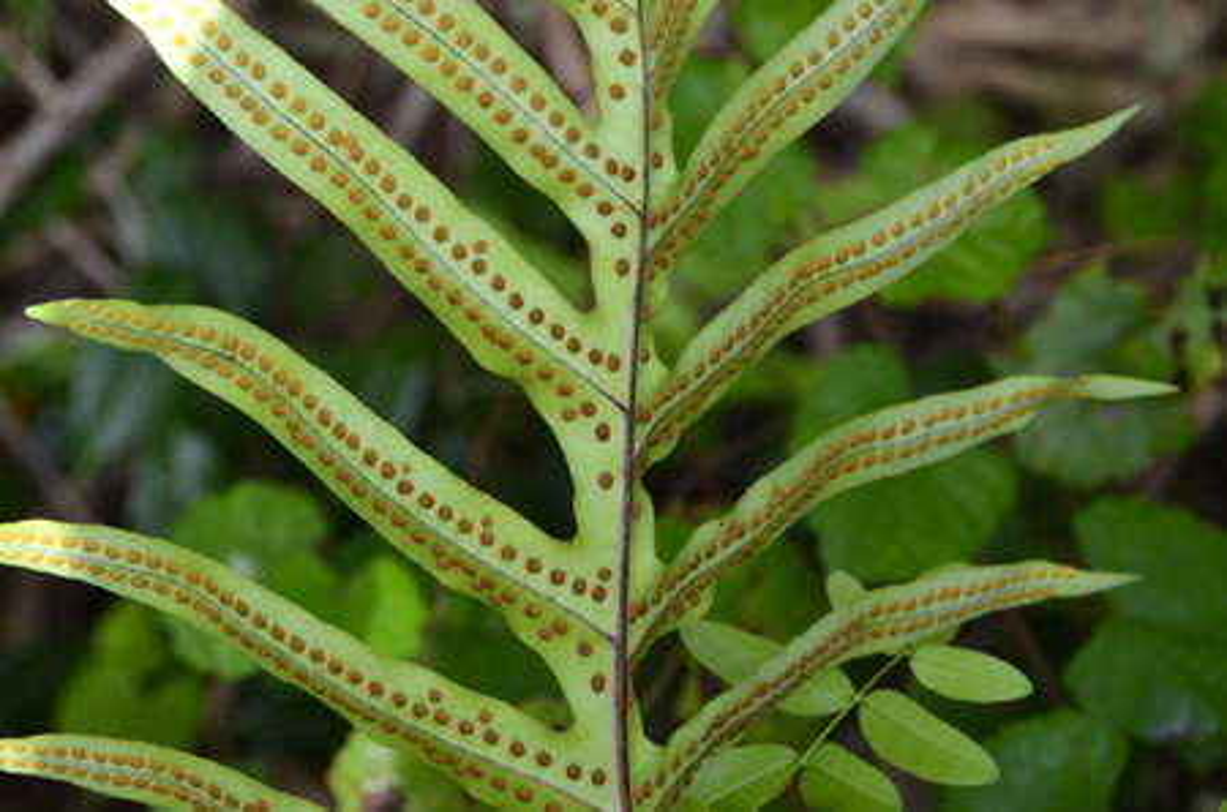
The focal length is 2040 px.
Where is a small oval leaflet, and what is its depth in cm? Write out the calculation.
Location: (922, 742)
Edges: (862, 707), (993, 780)
Size in the image = √((993 - 862)² + (780 - 707)²) = 150 px
Real size ≈ 2.5 cm
Distance = focal length × real size / size in the image = 2040 × 2.5 / 150 = 34.0 cm
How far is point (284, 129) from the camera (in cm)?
31.7
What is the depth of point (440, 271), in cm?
32.3
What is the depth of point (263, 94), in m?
0.32
